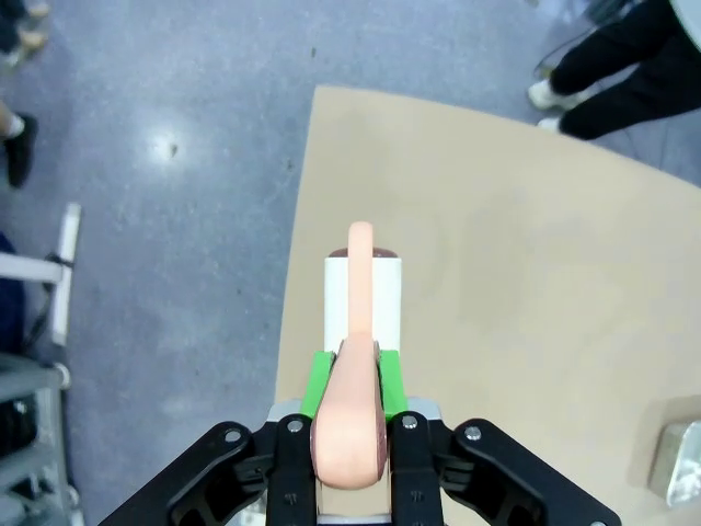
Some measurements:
Figure out whether pixel [343, 43] or pixel [68, 319] is nearer the camera.
Pixel [68, 319].
I'd like the distance from the camera to pixel [389, 333].
19.9 centimetres.
How far are pixel [444, 459] and pixel [68, 319] from each other?
144.7 centimetres.
Estimate how far from the lens pixel [307, 54] is.
129.2 centimetres.
Compare the depth of pixel [650, 292] and pixel [82, 103]. Which is farther?
Pixel [82, 103].
What's the distance from my viewpoint to pixel [444, 459]?
10.1 centimetres.
Tell me how far it is between pixel [389, 333] and pixel [343, 43].
140.9 centimetres.
